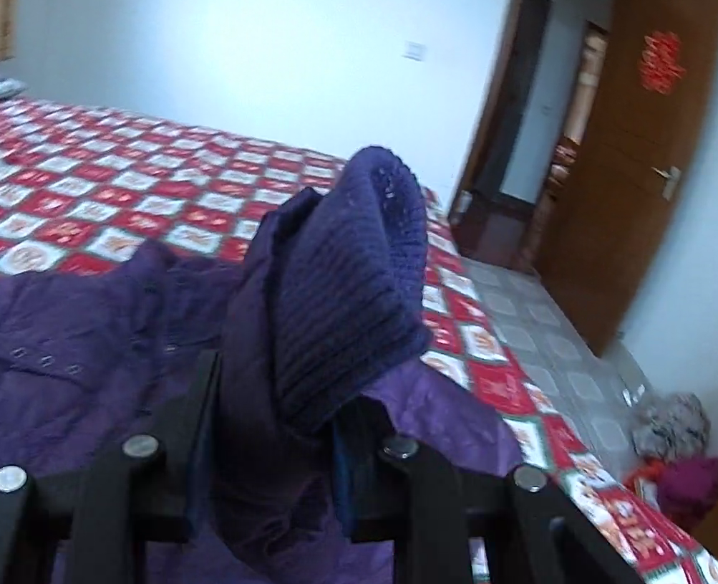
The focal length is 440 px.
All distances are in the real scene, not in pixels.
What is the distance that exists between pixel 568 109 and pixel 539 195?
0.930 m

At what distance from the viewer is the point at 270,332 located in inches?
4.06

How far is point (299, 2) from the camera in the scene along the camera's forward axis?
1813 mm

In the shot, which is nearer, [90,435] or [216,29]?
[90,435]

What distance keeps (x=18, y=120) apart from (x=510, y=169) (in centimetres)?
398.8

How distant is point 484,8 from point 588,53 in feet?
7.812

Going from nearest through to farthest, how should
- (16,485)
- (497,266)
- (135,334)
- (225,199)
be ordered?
(16,485)
(135,334)
(225,199)
(497,266)

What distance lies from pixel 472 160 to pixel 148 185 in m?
1.910

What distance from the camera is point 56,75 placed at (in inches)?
69.90

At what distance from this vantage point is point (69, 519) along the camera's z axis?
58mm

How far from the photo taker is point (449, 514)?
65 mm

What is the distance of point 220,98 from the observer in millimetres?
2008

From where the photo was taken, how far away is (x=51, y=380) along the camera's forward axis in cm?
33.8

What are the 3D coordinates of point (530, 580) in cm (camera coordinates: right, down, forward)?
(3.0, 4.5, 5.4)

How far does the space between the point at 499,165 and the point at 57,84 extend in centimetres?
368.6

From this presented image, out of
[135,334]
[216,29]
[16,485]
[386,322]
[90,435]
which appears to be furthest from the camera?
[216,29]

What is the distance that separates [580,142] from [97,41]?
9.553 ft

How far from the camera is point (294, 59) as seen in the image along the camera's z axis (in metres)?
1.959

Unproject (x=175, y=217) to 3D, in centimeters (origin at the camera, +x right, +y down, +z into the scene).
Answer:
(-34.1, -13.8, 75.9)

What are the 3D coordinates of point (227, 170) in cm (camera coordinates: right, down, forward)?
(-34.3, -32.4, 109.8)

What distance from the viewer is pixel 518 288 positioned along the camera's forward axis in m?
2.587

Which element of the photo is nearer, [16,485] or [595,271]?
[16,485]

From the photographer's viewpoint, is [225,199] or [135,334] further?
[225,199]
